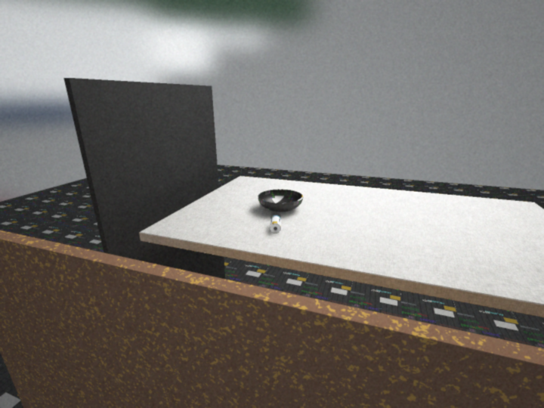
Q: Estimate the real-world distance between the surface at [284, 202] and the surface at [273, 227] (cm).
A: 25
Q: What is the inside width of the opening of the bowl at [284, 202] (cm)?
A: 15
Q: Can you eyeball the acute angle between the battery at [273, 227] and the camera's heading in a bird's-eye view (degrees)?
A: 2
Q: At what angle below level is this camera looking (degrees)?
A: 20
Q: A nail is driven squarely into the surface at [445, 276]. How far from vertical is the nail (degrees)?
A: 0
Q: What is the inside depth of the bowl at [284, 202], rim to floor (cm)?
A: 4
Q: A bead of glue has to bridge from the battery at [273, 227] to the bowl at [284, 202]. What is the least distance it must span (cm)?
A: 6
